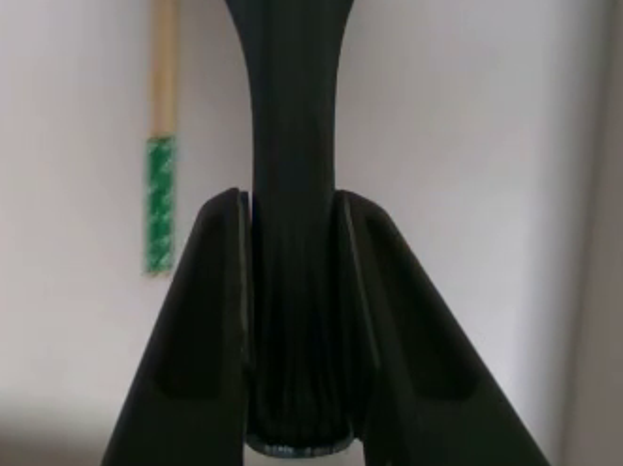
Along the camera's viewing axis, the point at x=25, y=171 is 14 inches out.
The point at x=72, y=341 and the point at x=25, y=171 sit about 4 inches from each other.
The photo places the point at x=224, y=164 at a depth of 14 inches.
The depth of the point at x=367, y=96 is 13 inches.
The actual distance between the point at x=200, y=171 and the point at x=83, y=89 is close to 3 inches.
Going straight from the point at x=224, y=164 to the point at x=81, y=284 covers 4 inches.
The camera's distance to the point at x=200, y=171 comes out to 14 inches.
